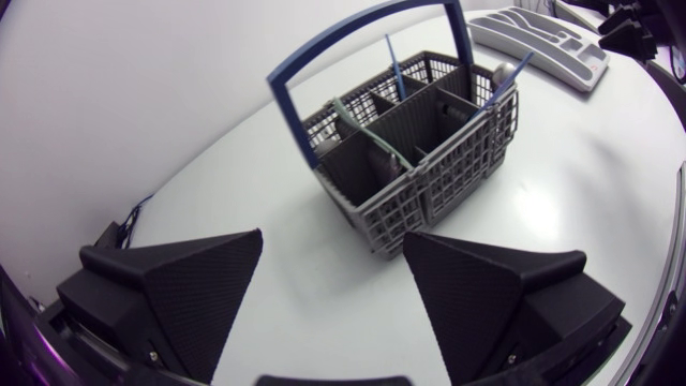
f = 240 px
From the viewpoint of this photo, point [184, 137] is 0.599 meters away.
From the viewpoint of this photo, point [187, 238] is 0.415 meters away.
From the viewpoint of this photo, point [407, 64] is 0.286 meters away.
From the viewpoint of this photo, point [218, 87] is 0.571 meters away.
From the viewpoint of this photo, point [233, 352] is 0.236 meters away.
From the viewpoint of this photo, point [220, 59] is 0.531 meters away.
